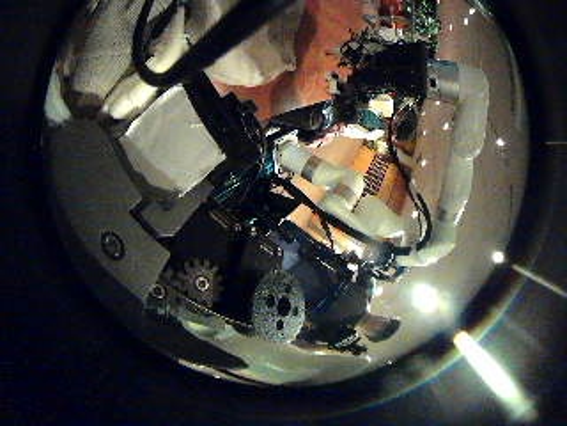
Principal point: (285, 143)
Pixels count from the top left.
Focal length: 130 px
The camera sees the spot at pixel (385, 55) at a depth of 6 inches.
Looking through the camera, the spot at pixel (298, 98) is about 16 inches away.
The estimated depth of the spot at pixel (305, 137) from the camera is 38 inches.
